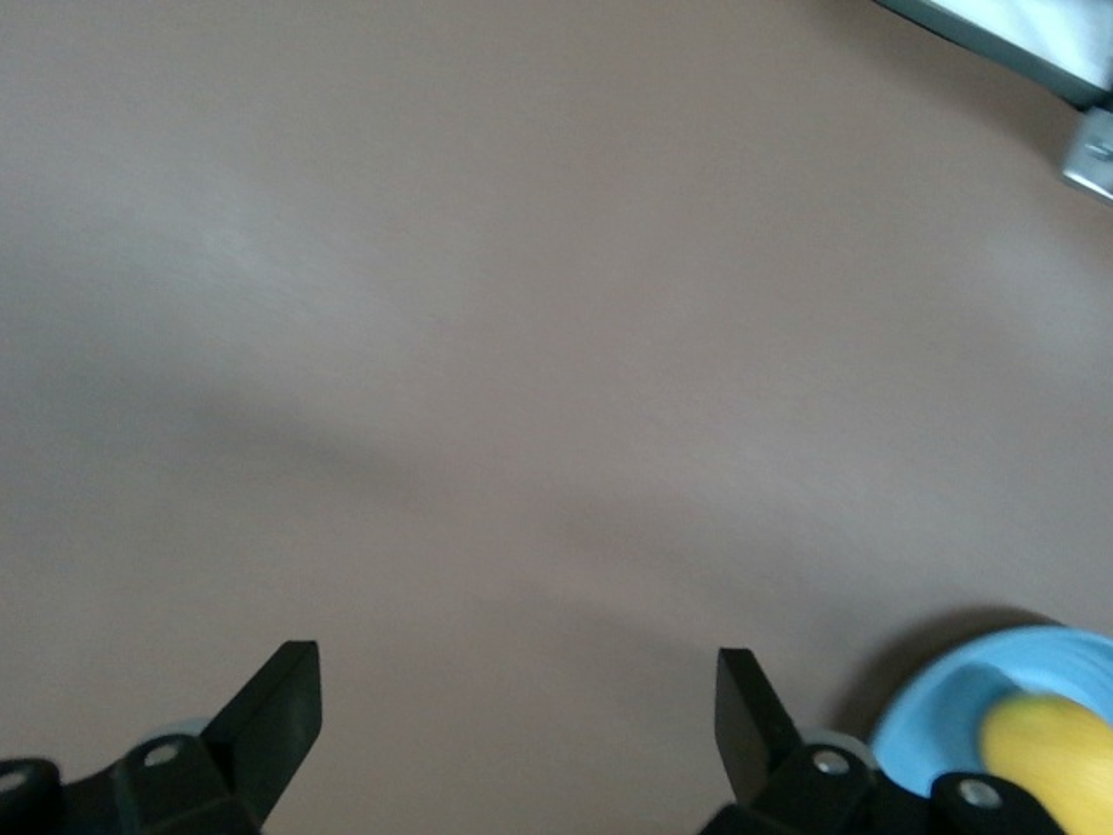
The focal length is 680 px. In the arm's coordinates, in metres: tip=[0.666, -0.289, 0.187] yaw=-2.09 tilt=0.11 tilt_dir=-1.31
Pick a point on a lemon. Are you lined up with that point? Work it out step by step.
Lemon: pixel (1046, 743)
Where the gripper would land: (515, 540)
Gap right in the picture ~ 0.253 m
Gap up in the picture ~ -0.097 m
Picture right, in the arm's axes = (cos(yaw), sin(yaw)) = (cos(-2.09), sin(-2.09)) = (-0.496, -0.868)
Picture up, in the arm's axes = (-sin(yaw), cos(yaw)) = (0.868, -0.496)
Move = gap right * picture right + gap up * picture up = 0.253 * (-0.496, -0.868) + (-0.097) * (0.868, -0.496) = (-0.210, -0.171) m
Target = tip + move = (0.666, -0.289) + (-0.210, -0.171) = (0.456, -0.460) m
Length of the move = sqrt((-0.210)**2 + (-0.171)**2) = 0.271 m
Lined up (within 0.02 m)? 0.271 >= 0.02, so no
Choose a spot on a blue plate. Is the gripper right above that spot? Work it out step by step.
Blue plate: pixel (926, 738)
Where the gripper would land: (515, 540)
Gap right in the picture ~ 0.219 m
Gap up in the picture ~ -0.112 m
Picture right, in the arm's axes = (cos(yaw), sin(yaw)) = (cos(-2.09), sin(-2.09)) = (-0.496, -0.868)
Picture up, in the arm's axes = (-sin(yaw), cos(yaw)) = (0.868, -0.496)
Move = gap right * picture right + gap up * picture up = 0.219 * (-0.496, -0.868) + (-0.112) * (0.868, -0.496) = (-0.206, -0.135) m
Target = tip + move = (0.666, -0.289) + (-0.206, -0.135) = (0.460, -0.424) m
Length of the move = sqrt((-0.206)**2 + (-0.135)**2) = 0.246 m
Lined up (within 0.02 m)? 0.246 >= 0.02, so no
